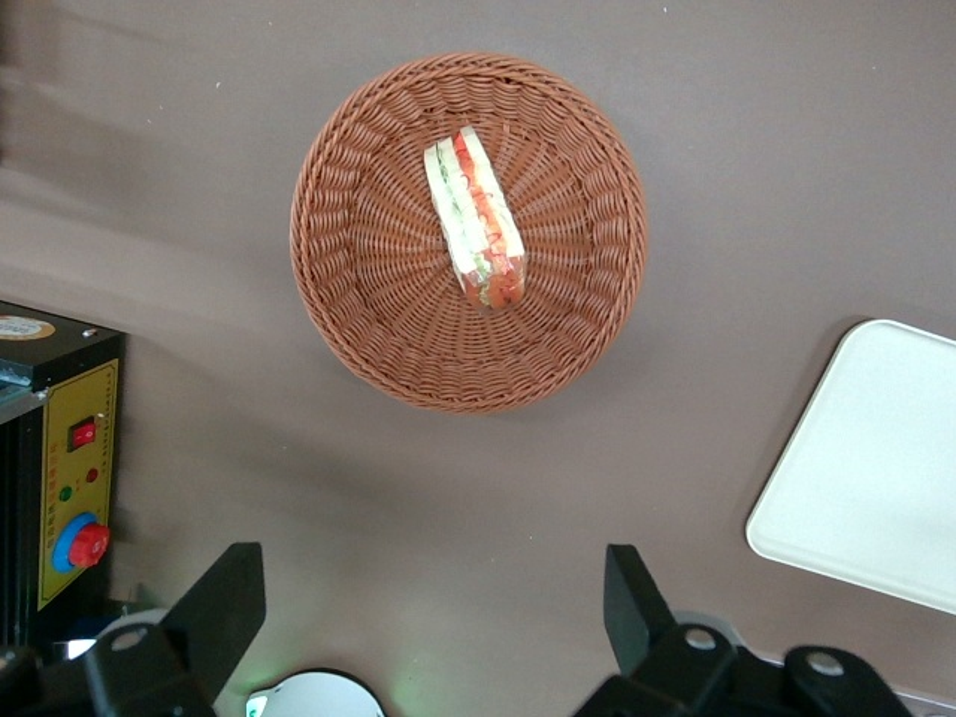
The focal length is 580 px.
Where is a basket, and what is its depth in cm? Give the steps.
Pixel: (359, 359)
Endpoints: (290, 233), (647, 233)
Apparent size = 647 − 290 = 357 px
True size ≈ 29.1 cm
Distance = focal length × true size / apparent size = 580 × 29.1 / 357 = 47.3 cm
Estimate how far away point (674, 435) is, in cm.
57.4
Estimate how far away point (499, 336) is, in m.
0.538
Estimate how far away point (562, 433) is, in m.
0.579
